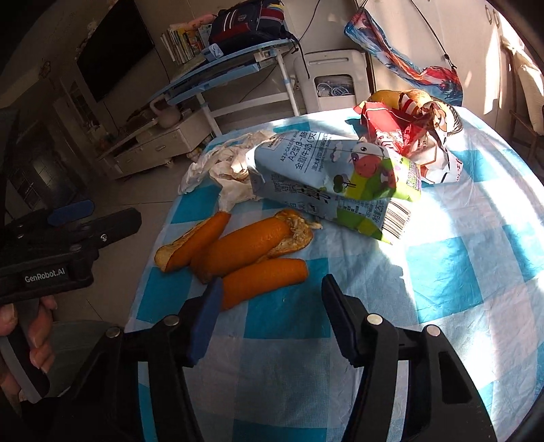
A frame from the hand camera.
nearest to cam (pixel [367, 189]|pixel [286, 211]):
pixel [367, 189]
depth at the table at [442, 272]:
10.5 cm
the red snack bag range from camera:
17.0 cm
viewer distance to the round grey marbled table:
not in the image
